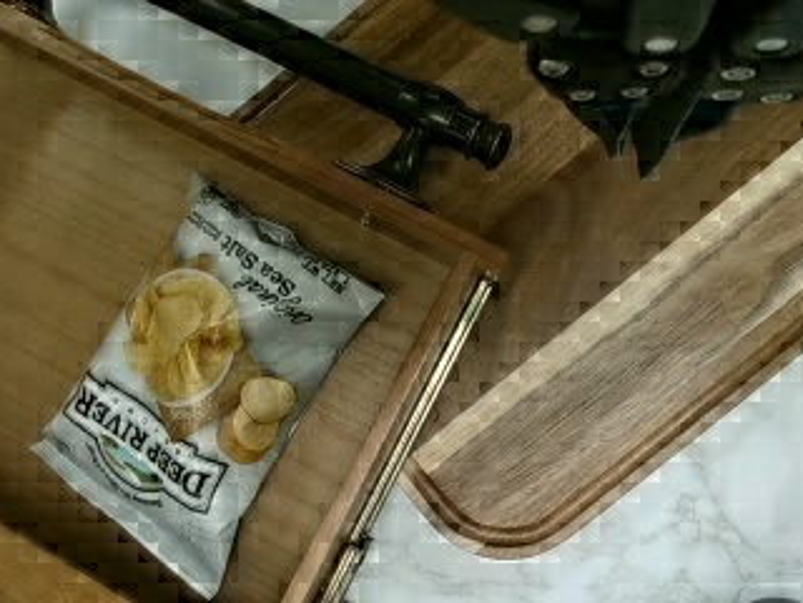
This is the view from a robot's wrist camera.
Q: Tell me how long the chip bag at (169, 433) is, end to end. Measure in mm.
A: 175
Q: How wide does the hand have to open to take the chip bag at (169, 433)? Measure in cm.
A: 10.6
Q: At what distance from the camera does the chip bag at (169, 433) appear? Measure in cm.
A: 38.9
